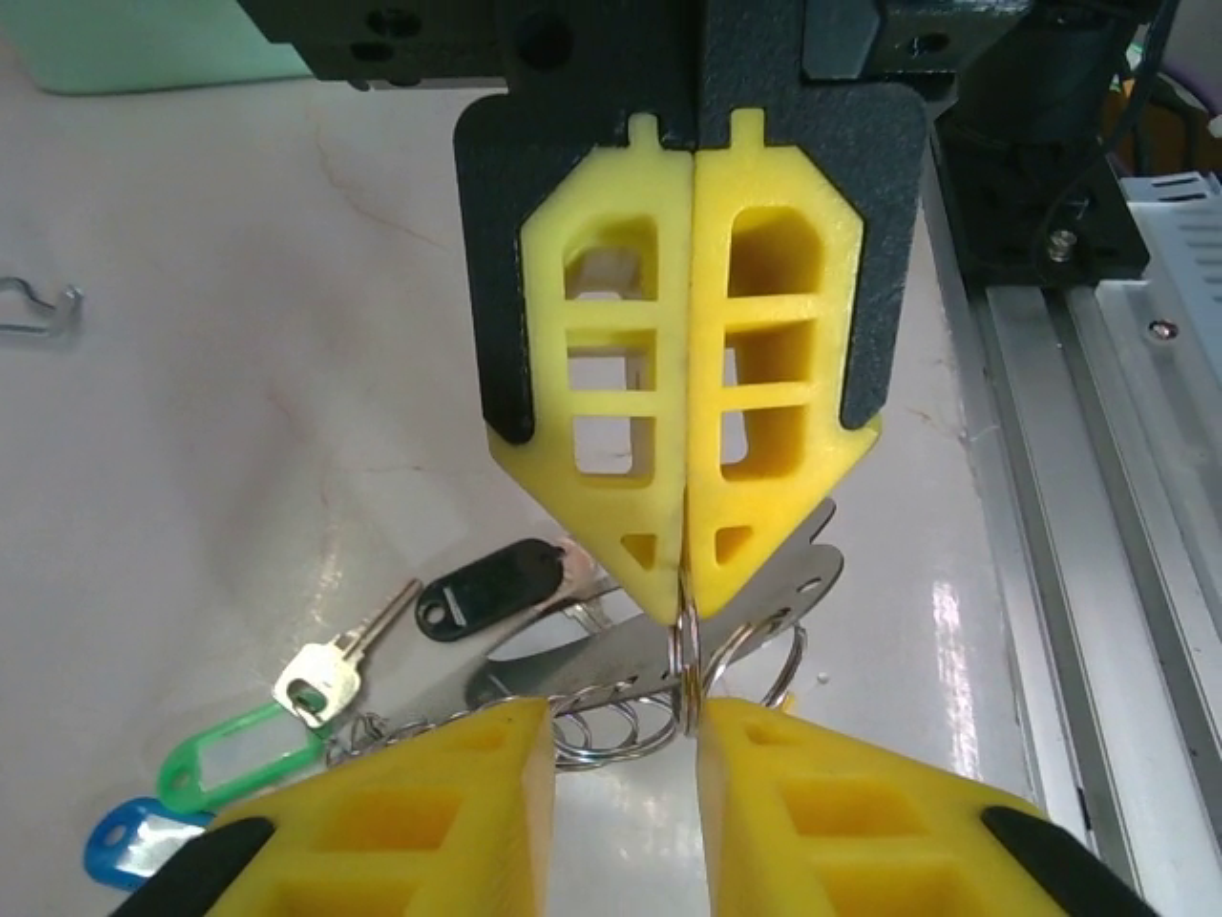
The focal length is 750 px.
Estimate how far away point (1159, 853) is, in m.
0.185
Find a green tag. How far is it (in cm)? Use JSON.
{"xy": [249, 753], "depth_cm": 21.5}
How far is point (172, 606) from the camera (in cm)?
24.4
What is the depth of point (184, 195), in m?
0.383
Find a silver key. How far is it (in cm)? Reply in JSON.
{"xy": [319, 682], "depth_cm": 22.5}
